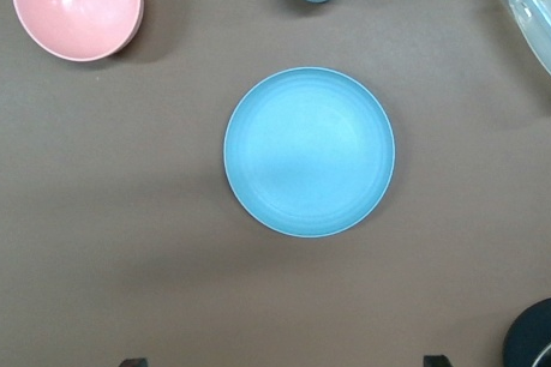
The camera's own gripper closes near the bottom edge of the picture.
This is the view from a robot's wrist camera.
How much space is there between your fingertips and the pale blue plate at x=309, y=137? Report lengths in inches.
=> About 16.3 in straight-line.
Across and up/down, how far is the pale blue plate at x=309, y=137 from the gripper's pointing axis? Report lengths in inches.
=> Move the gripper 0.1 in right and 3.2 in up.
